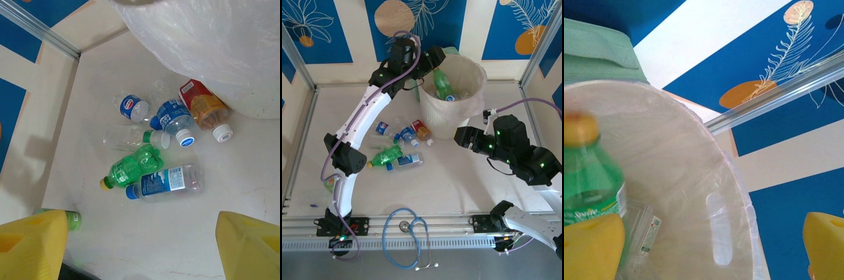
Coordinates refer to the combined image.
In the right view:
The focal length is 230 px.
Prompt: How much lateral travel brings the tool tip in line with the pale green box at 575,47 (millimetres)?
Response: 142 millimetres left, approximately.

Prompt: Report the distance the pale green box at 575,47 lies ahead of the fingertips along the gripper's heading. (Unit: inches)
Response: Still 7.2 inches.

